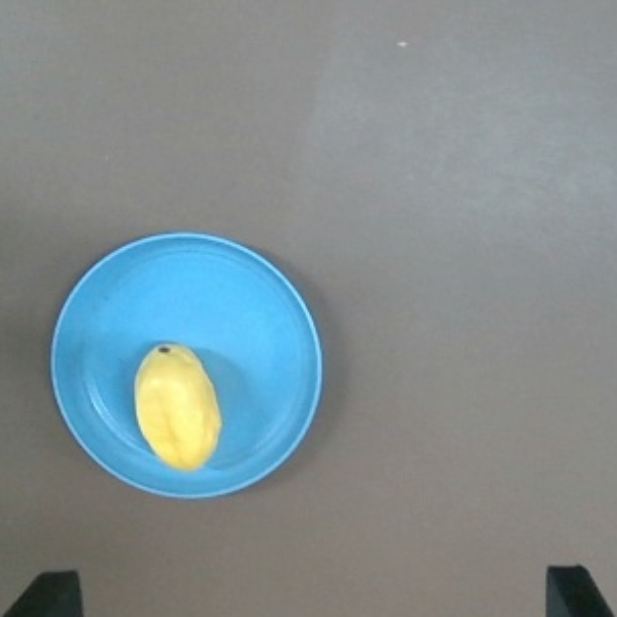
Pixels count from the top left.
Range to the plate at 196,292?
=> 58.5 centimeters
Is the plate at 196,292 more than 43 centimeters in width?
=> no
